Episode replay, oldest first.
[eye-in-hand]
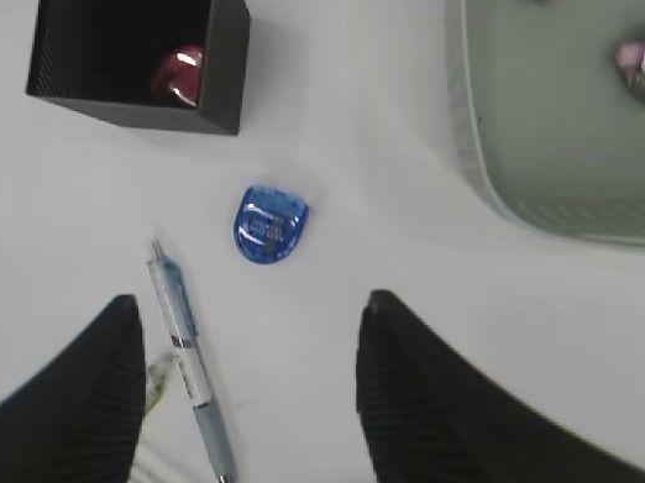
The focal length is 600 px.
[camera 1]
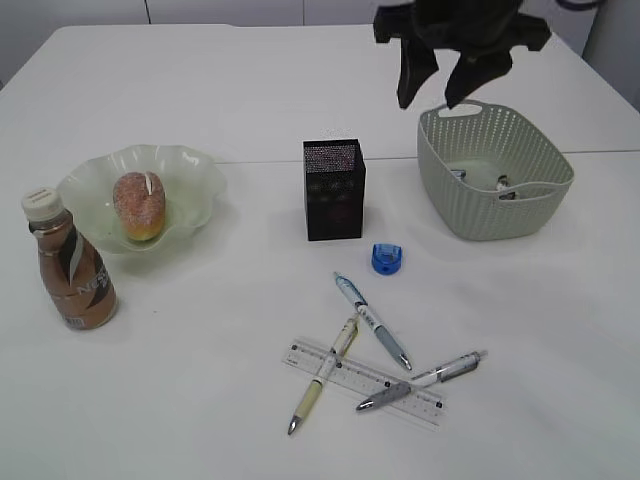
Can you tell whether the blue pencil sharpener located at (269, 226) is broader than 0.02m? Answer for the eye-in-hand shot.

yes

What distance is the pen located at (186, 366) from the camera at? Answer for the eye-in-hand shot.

0.334m

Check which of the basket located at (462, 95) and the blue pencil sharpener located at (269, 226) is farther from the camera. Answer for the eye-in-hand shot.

the blue pencil sharpener

